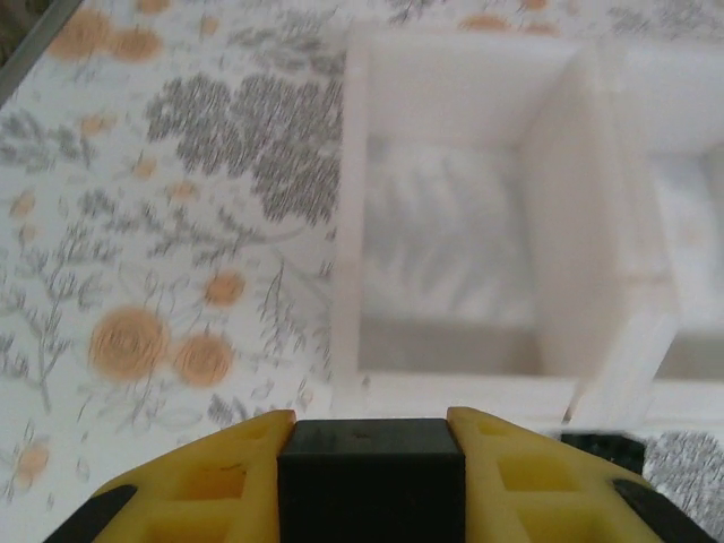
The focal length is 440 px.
Q1. Could you figure out which of the black brick @ (370, 481) and the white tray @ (571, 215) is farther away?
A1. the white tray

Q2. Could you estimate how far the surface at (299, 413) is from the camera?
A2. 22.1 cm

Q3. Please tell me the depth of the surface at (487, 60) as seen from the camera.
A3. 23.1 cm

Q4. Which has the larger distance to the camera, the surface at (210, 55) or the surface at (457, 472)?
A4. the surface at (210, 55)

Q5. Checking: how far is the surface at (311, 274) from my camera right now?
A5. 24.6 cm

Q6. How much is the distance from the black brick @ (370, 481) to the surface at (493, 173)?
A6. 23.5 cm

Q7. how far is the surface at (449, 267) from the white tray @ (571, 215) in real life
A7. 6.9 cm

Q8. The surface at (493, 173) closer than 50 cm to the lens? (Y/N)
A8. Y

